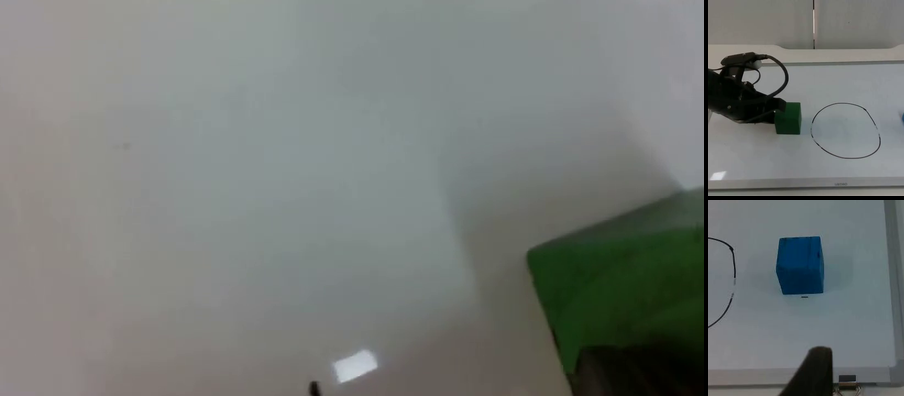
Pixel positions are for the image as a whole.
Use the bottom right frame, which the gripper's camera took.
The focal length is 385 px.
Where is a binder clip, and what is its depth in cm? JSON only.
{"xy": [847, 391], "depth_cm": 39.0}
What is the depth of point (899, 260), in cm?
49.1
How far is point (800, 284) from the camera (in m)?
0.444
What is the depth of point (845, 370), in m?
0.397
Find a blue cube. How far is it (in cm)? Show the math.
Position in the image: (800, 265)
Edges: (798, 237), (801, 294)
Apparent span = √((801 - 798)² + (294 - 237)²) = 57 px
True span ≈ 6.7 cm
Distance = focal length · true span / apparent span = 385 · 6.7 / 57 = 45.3 cm
